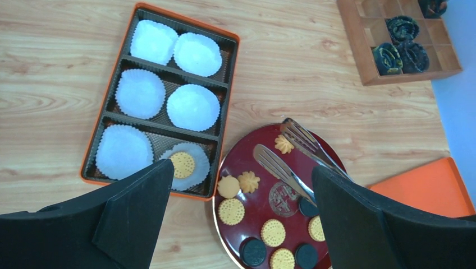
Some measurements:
- Would a 200 mm advance of the TCP along its approach vector fall short of the orange tray near <229, 77>?
- Yes.
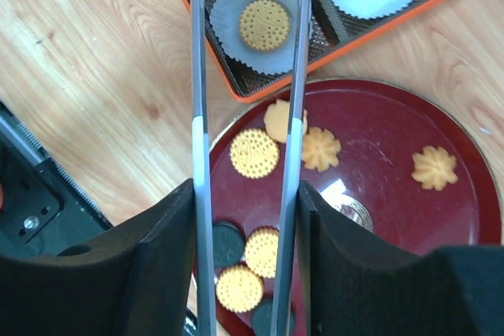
- Would a 380 mm advance of the TCP along its approach vector fall short of the golden cookie near <263, 24>?
- No.
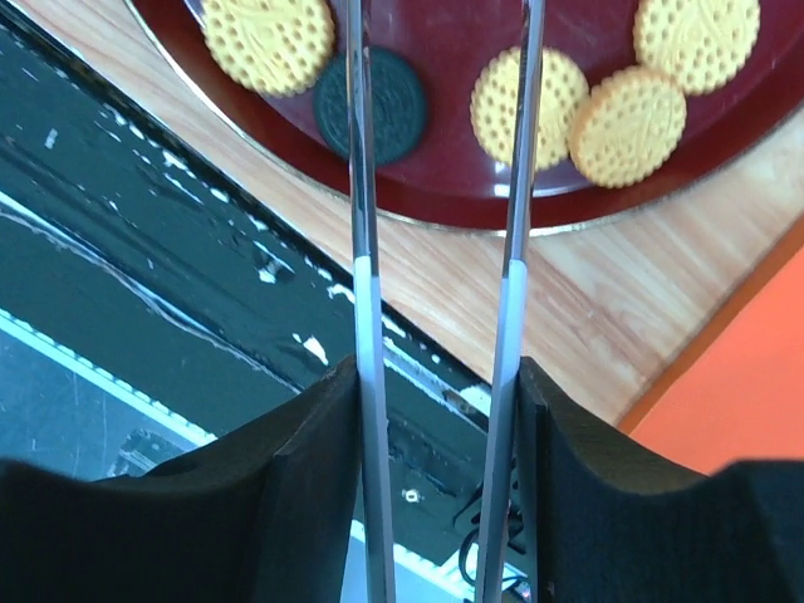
- Would a 250 mm advance of the TCP along its approach vector fall short of the black cookie near <393, 107>?
- No.
